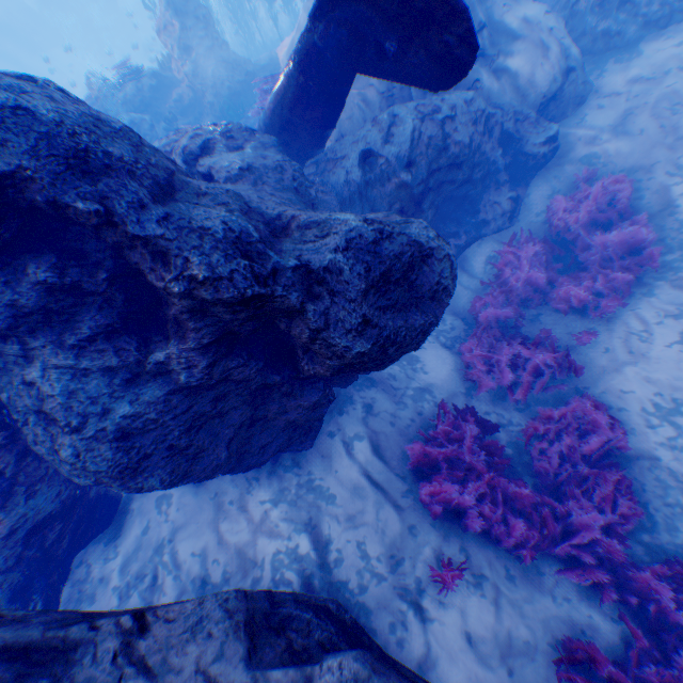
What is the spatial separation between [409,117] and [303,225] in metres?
4.37

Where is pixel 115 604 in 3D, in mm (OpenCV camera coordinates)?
(-3279, 3821, 4961)

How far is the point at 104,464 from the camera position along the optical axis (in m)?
3.83

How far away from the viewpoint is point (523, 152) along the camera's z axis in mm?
8406

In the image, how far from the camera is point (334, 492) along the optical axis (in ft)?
17.5

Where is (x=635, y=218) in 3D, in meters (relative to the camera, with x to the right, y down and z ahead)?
(6.03, -2.53, 7.01)

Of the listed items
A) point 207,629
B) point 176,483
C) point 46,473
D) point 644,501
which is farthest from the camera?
point 644,501

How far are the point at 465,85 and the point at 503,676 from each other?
10.6m

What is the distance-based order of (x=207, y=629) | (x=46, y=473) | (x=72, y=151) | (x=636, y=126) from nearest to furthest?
(x=207, y=629), (x=72, y=151), (x=46, y=473), (x=636, y=126)

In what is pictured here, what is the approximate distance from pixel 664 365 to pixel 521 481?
11.5ft

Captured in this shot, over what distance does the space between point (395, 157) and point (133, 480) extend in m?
6.92

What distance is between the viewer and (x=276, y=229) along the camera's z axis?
415 cm

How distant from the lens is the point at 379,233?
12.6 feet

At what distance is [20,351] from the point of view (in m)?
3.89

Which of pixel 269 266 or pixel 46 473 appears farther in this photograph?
pixel 46 473

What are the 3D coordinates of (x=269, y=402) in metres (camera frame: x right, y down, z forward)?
(-1.00, 0.85, 4.72)

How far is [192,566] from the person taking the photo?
16.4ft

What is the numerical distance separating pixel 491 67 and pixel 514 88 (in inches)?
37.1

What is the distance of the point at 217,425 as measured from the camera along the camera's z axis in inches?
176

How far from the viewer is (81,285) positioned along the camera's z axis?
3.65 metres

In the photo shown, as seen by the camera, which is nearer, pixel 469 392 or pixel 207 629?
pixel 207 629

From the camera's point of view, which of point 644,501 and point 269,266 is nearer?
point 269,266

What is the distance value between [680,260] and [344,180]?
684 centimetres
